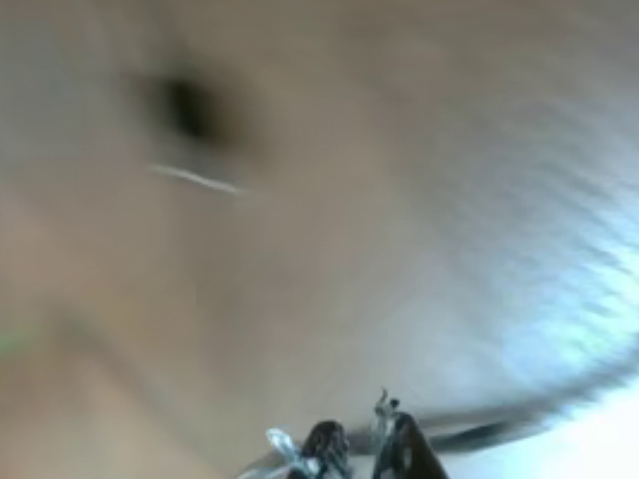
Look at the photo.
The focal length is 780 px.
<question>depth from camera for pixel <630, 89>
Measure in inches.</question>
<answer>4.3 inches.</answer>
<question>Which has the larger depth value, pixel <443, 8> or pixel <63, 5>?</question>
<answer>Pixel <63, 5>.</answer>
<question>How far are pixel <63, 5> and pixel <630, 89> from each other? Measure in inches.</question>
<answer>7.5 inches.</answer>
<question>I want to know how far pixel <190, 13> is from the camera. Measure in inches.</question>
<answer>7.5 inches.</answer>
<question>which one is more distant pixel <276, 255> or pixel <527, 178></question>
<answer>Pixel <276, 255>.</answer>
